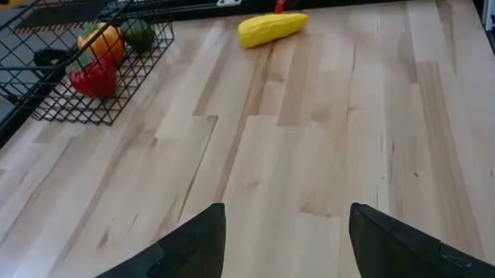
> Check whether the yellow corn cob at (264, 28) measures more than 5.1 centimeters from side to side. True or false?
false
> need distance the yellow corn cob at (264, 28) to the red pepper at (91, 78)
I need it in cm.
Roughly 28.7 centimeters in a straight line.
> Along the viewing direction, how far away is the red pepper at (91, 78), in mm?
The depth is 485 millimeters.
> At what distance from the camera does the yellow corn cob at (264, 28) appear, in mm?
510 millimeters or so.
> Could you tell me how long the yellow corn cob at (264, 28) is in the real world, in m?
Maybe 0.120 meters.
